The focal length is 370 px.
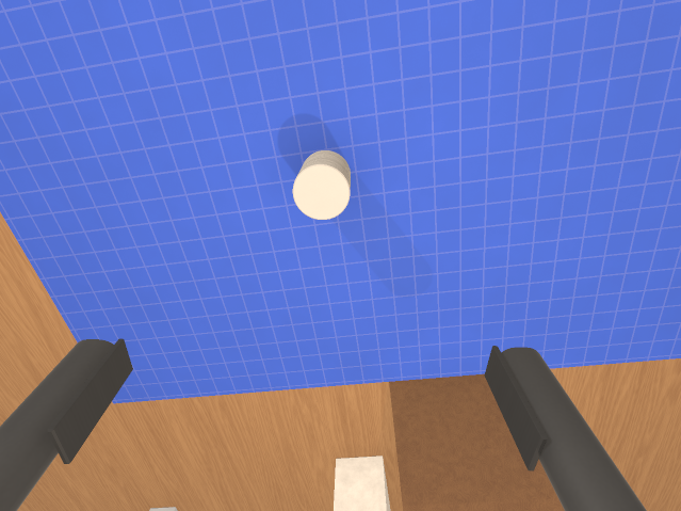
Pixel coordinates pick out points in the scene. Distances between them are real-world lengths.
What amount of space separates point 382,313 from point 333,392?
131.0cm

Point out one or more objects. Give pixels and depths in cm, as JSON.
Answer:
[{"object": "cylinder", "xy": [323, 186], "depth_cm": 25.3}]

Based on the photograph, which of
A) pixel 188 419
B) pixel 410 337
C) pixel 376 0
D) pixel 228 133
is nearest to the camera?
pixel 376 0

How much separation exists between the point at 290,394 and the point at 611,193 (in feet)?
4.882

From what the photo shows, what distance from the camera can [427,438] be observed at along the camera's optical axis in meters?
1.261

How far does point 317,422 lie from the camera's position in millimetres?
1648

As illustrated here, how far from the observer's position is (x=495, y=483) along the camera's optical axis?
1103 mm

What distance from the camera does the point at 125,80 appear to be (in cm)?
27.0

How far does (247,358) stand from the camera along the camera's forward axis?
0.388 metres

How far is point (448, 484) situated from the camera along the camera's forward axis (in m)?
1.119

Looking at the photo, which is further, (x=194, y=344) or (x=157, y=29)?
(x=194, y=344)

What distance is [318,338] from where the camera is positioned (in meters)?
0.373

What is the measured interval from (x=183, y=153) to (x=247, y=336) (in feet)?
0.603

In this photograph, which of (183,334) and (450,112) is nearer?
(450,112)

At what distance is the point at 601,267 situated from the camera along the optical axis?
0.325 m

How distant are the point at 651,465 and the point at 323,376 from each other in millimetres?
2110

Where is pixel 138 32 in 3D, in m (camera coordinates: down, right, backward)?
(-0.153, -0.139, -0.256)

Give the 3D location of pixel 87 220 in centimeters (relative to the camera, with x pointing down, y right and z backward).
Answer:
(-3.0, -21.8, -32.2)
